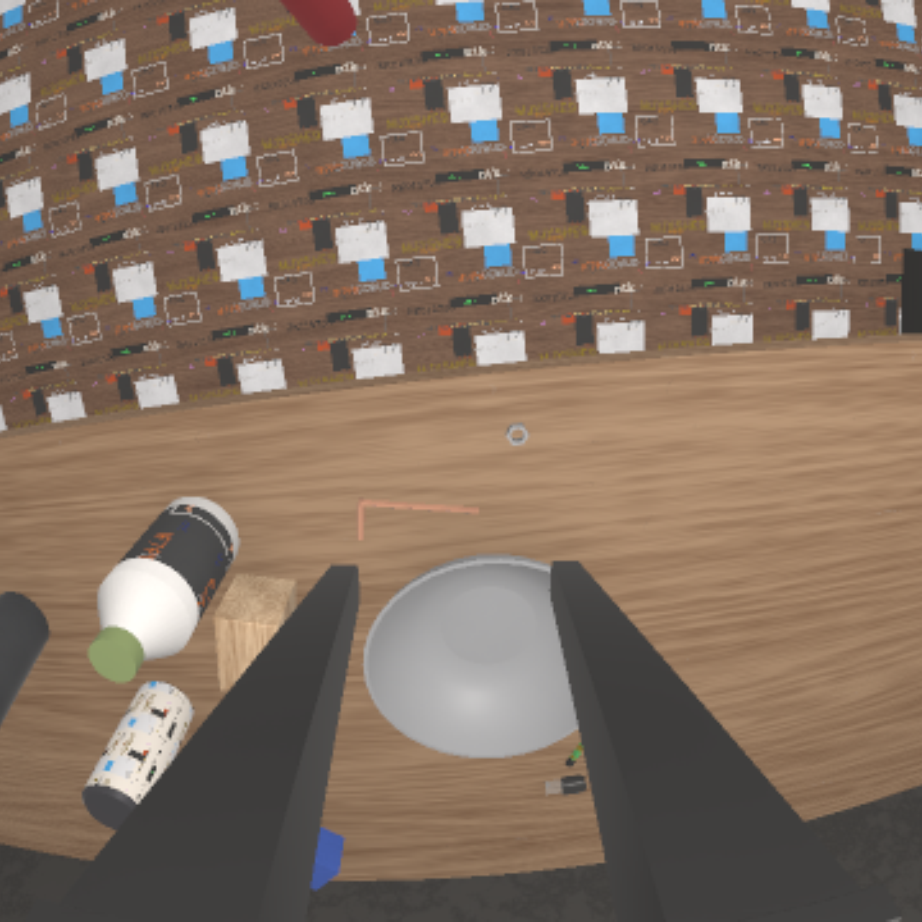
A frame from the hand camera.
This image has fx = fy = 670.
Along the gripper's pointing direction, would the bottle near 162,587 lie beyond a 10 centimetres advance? yes
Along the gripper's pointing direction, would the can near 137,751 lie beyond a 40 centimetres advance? no
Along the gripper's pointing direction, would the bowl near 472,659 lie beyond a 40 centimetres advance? no
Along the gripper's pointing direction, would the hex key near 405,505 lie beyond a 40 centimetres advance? no
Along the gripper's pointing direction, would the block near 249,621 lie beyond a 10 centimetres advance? yes
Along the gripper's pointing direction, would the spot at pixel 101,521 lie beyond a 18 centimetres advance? yes
